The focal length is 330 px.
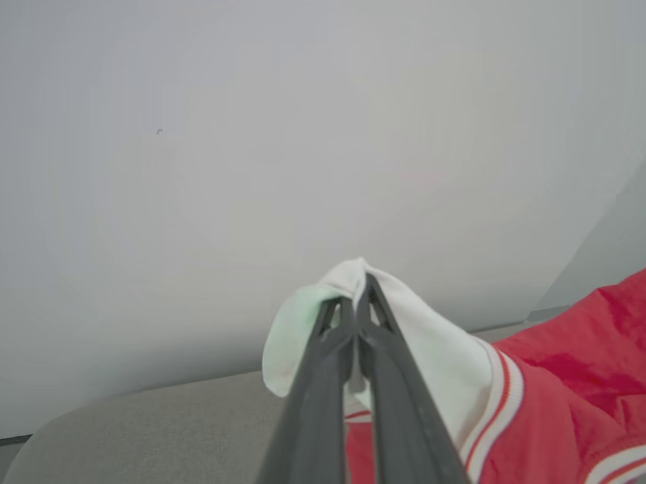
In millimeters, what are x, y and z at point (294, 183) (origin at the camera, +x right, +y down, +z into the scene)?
(-33, -68, 388)

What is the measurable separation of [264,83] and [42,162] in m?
0.23

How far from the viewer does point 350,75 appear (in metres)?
0.31

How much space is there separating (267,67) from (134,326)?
43.4 cm

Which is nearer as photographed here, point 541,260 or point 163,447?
point 163,447

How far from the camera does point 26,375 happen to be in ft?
1.77

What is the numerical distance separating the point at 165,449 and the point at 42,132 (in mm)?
380

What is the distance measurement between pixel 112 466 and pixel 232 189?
0.36m

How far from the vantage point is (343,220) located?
0.44 meters

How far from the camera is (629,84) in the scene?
0.35 meters

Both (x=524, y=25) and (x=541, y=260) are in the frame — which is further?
(x=541, y=260)

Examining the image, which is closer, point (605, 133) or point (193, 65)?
point (193, 65)

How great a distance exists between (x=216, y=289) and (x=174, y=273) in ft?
0.20

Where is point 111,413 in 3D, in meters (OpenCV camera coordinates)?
(-0.280, 0.228, 0.462)

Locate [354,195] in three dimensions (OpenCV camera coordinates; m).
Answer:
(0.040, -0.057, 0.412)

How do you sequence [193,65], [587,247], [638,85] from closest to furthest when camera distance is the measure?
[193,65] < [638,85] < [587,247]

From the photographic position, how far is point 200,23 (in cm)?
27.1

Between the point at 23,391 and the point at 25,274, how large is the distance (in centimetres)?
25.4

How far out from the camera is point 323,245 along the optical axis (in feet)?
1.52

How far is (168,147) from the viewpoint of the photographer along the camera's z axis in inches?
13.36

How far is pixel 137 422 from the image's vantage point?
45.2 cm

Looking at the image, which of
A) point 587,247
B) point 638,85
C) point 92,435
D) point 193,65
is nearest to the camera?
point 193,65

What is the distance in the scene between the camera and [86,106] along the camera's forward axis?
0.995ft
